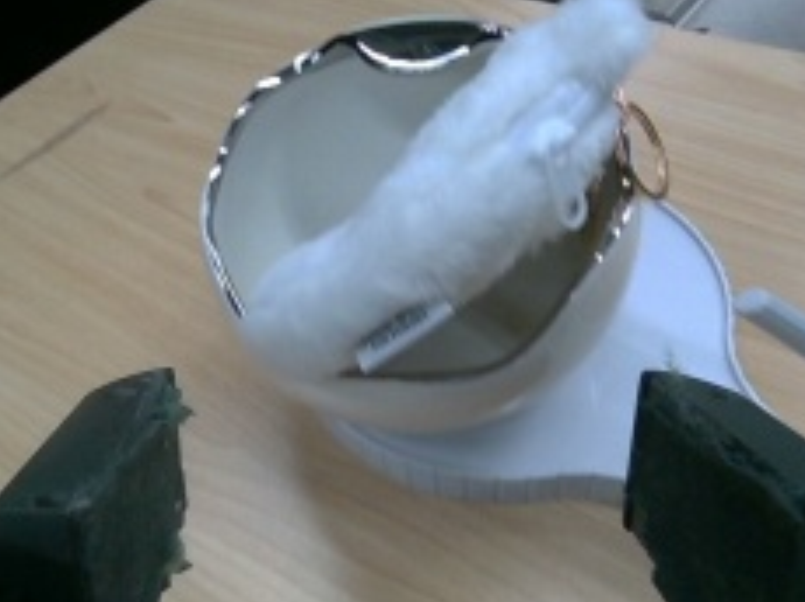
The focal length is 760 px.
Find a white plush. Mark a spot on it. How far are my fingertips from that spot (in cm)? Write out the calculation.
Where the fingertips would meet: at (405, 425), depth ≈ 11.2 cm
White plush: at (477, 197), depth ≈ 16.2 cm
Forward = object depth − fingertip depth = 16.2 − 11.2 = 5.0 cm
Right of the fingertips ≈ 1.9 cm
Down from the fingertips ≈ -4.6 cm
Straight-line distance = √(forward² + right² + down²) = √(5.0² + 1.9² + (-4.6)²) = 7.1 cm
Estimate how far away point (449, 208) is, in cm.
16.2
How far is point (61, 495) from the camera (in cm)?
6.8
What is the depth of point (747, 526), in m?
0.074
